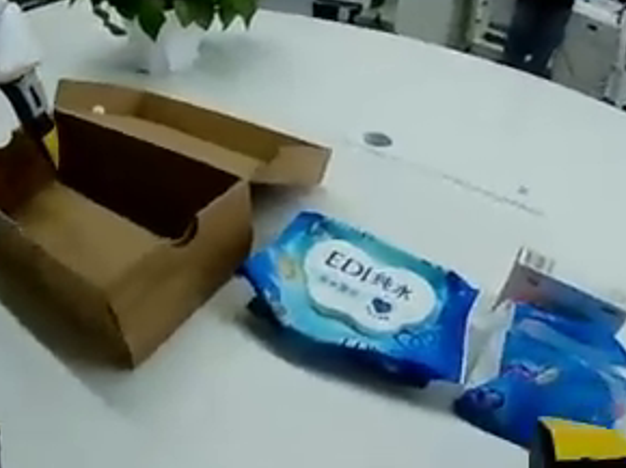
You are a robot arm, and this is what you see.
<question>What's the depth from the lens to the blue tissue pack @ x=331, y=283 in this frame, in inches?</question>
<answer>approximately 13.7 inches</answer>
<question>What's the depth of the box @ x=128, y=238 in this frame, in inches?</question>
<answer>approximately 17.5 inches</answer>
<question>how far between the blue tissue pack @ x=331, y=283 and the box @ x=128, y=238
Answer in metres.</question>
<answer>approximately 0.214 metres</answer>
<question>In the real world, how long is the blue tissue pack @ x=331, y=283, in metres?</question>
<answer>approximately 0.175 metres</answer>
